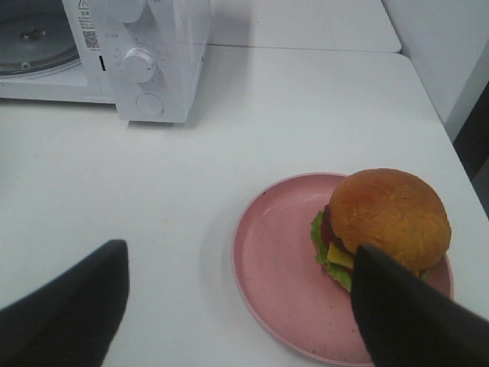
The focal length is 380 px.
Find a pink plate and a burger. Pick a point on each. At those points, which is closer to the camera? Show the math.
Pink plate: at (275, 261), depth ≈ 37.7 cm
Burger: at (386, 218), depth ≈ 30.8 cm
Compare the depths: 30.8 < 37.7
Closer: burger
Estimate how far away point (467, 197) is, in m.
0.44
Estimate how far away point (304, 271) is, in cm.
37.1
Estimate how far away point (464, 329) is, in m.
0.07
